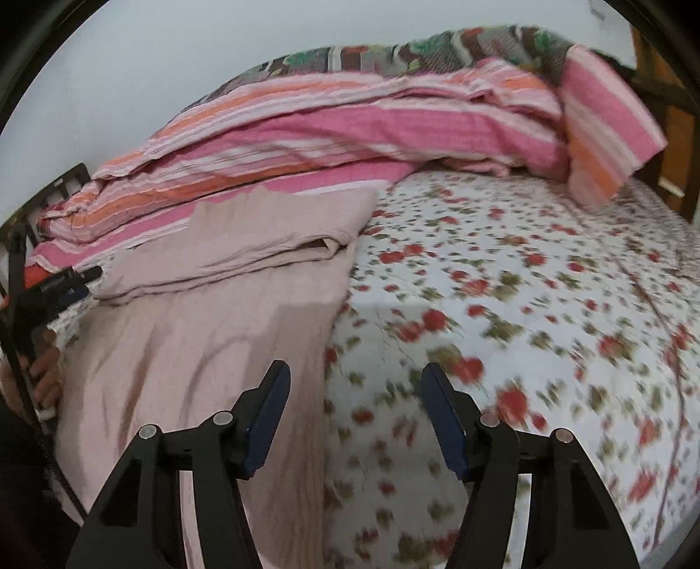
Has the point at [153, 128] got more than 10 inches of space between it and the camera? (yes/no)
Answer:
Yes
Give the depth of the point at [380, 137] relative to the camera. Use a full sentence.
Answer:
From the lens, the point at [380, 137] is about 14.4 inches away.
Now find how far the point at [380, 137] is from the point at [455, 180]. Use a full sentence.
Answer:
The direct distance between the point at [455, 180] and the point at [380, 137] works out to 5.4 inches.
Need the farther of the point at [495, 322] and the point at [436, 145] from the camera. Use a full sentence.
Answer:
Of the point at [495, 322] and the point at [436, 145], the more remote from the camera is the point at [436, 145].
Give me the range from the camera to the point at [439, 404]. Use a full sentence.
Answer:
The distance between the lens and the point at [439, 404] is 3.5 inches.
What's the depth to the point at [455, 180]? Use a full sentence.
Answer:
The estimated depth of the point at [455, 180] from the camera is 15.1 inches.
